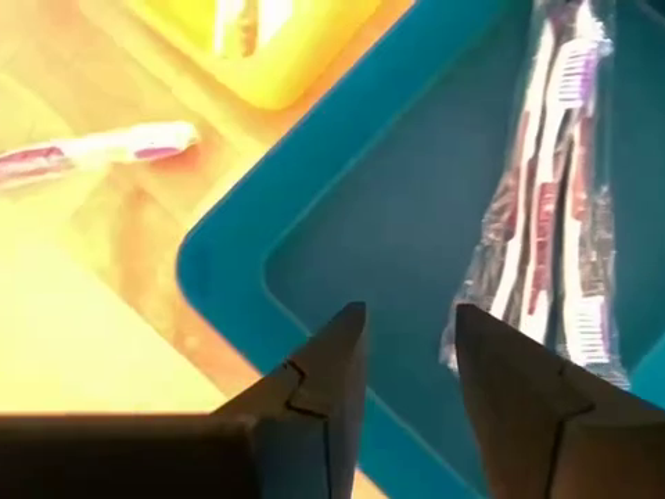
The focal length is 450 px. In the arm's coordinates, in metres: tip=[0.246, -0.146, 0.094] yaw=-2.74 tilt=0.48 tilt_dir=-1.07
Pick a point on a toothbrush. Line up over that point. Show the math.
Toothbrush: pixel (151, 140)
Where the gripper would land: (406, 311)
Gap right in the image ~ -0.124 m
Gap up in the image ~ 0.081 m
Image right, in the arm's axes = (cos(yaw), sin(yaw)) = (cos(-2.74), sin(-2.74)) = (-0.920, -0.391)
Image up, in the arm's axes = (-sin(yaw), cos(yaw)) = (0.391, -0.920)
Move = gap right * image right + gap up * image up = -0.124 * (-0.920, -0.391) + 0.081 * (0.391, -0.920) = (0.146, -0.026) m
New position = tip + move = (0.246, -0.146) + (0.146, -0.026) = (0.392, -0.172) m
Length of the move = sqrt(0.146**2 + (-0.026)**2) = 0.148 m
Lined up to begin with (within 0.02 m)? 0.148 >= 0.02, so no
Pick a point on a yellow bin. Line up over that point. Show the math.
Yellow bin: pixel (266, 43)
Where the gripper would land: (406, 311)
Gap right in the image ~ -0.063 m
Gap up in the image ~ 0.119 m
Image right, in the arm's axes = (cos(yaw), sin(yaw)) = (cos(-2.74), sin(-2.74)) = (-0.920, -0.391)
Image up, in the arm's axes = (-sin(yaw), cos(yaw)) = (0.391, -0.920)
Move = gap right * image right + gap up * image up = -0.063 * (-0.920, -0.391) + 0.119 * (0.391, -0.920) = (0.104, -0.085) m
New position = tip + move = (0.246, -0.146) + (0.104, -0.085) = (0.350, -0.231) m
Length of the move = sqrt(0.104**2 + (-0.085)**2) = 0.134 m
Lined up to begin with (within 0.02 m)? 0.134 >= 0.02, so no
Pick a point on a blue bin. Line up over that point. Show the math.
Blue bin: pixel (342, 226)
Where the gripper would land: (406, 311)
Gap right in the image ~ -0.032 m
Gap up in the image ~ 0.041 m
Image right, in the arm's axes = (cos(yaw), sin(yaw)) = (cos(-2.74), sin(-2.74)) = (-0.920, -0.391)
Image up, in the arm's axes = (-sin(yaw), cos(yaw)) = (0.391, -0.920)
Move = gap right * image right + gap up * image up = -0.032 * (-0.920, -0.391) + 0.041 * (0.391, -0.920) = (0.045, -0.025) m
New position = tip + move = (0.246, -0.146) + (0.045, -0.025) = (0.291, -0.171) m
Length of the move = sqrt(0.045**2 + (-0.025)**2) = 0.051 m
Lined up to begin with (within 0.02 m)? 0.051 >= 0.02, so no
